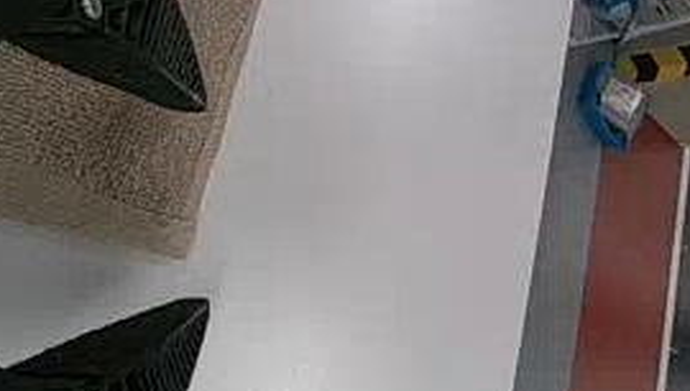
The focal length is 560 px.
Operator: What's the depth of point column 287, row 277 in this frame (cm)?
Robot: approximately 24.8 centimeters
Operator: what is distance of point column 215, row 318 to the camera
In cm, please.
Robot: approximately 22.7 centimeters
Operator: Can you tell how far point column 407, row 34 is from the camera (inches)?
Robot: approximately 11.7 inches
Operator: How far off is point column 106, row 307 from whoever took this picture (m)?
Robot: approximately 0.204 meters
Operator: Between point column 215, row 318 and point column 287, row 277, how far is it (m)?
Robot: approximately 0.036 meters
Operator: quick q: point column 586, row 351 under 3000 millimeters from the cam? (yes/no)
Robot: yes
